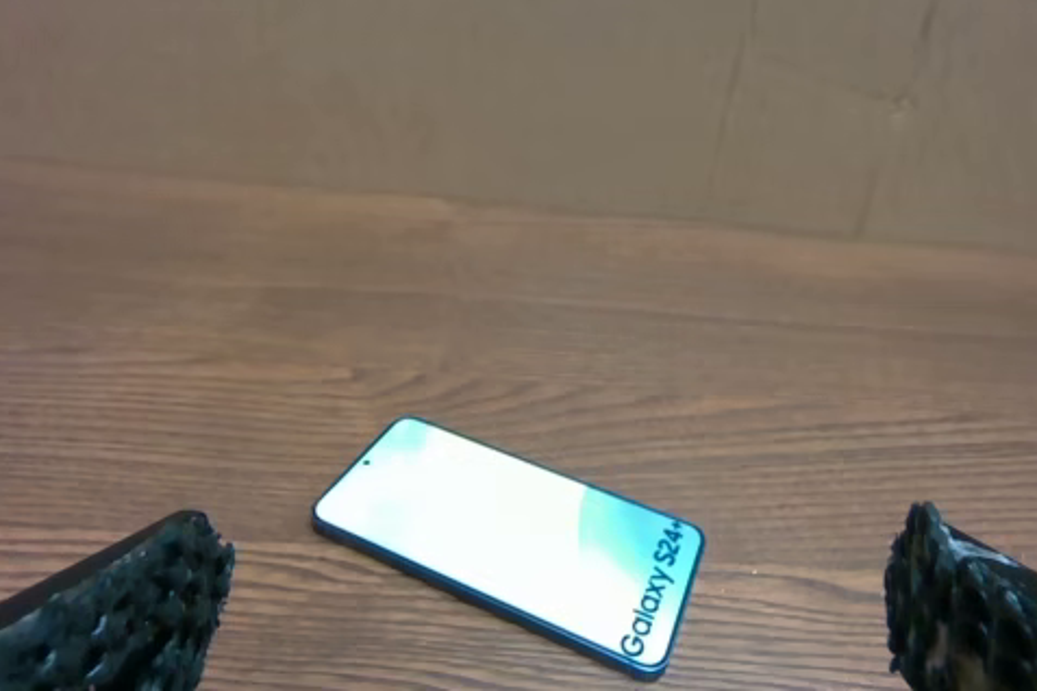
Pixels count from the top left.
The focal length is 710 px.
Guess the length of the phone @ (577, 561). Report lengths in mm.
around 156 millimetres
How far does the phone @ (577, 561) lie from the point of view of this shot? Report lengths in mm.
That's 289 millimetres.
